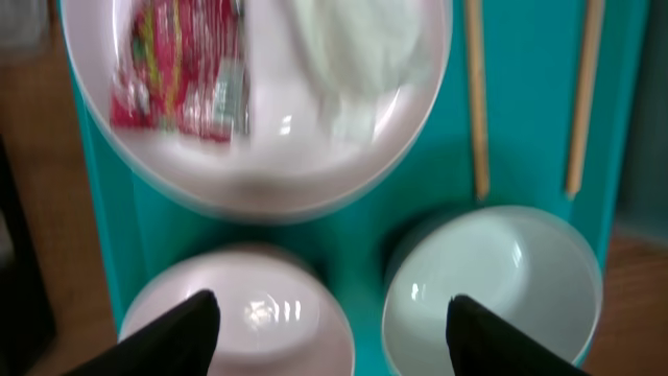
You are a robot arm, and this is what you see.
Which side would I find the bowl at x=506, y=256 on relative to my fingers, left or right? Right
how far sideways is the plate at x=277, y=178 from the tool tip 1.3 in left
Report the distance the bowl at x=506, y=256 lies ahead of the fingertips along the gripper's heading. 4.2 in
How far does the TCP still need to travel forward to reach the level of the plate at x=277, y=178? 4.4 in
